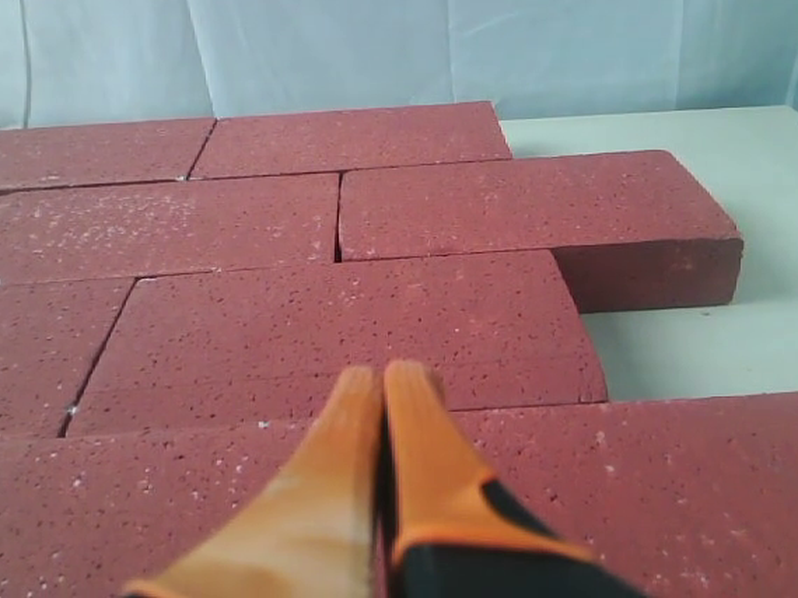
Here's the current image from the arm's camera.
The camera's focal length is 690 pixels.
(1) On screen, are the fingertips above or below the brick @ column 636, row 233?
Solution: below
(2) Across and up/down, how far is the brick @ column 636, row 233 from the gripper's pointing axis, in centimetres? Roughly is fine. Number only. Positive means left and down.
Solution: [-15, 7]
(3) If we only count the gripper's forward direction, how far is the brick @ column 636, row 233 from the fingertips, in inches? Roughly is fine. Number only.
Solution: 11
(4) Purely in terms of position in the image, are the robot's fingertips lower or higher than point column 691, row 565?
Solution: higher
